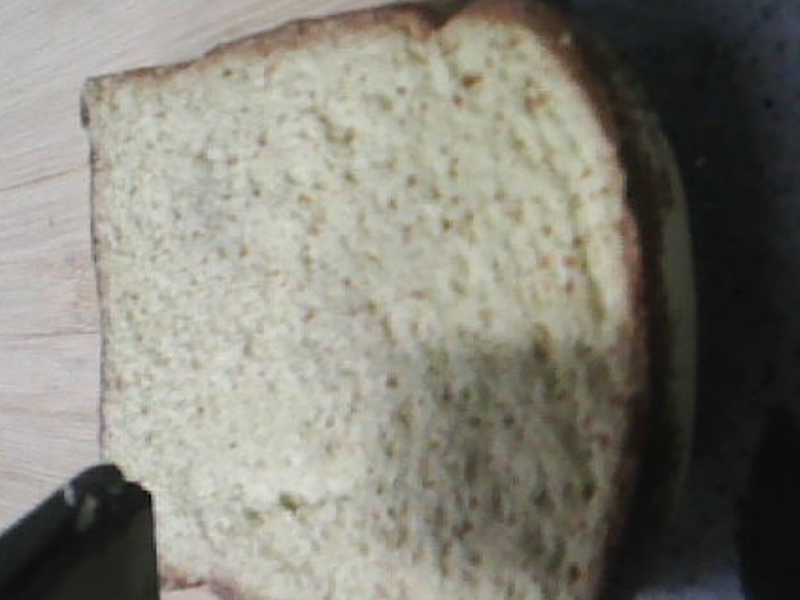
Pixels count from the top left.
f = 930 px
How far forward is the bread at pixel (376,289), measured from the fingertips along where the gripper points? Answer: roughly 4.7 centimetres
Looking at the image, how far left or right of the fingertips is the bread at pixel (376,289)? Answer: left 1.1 centimetres
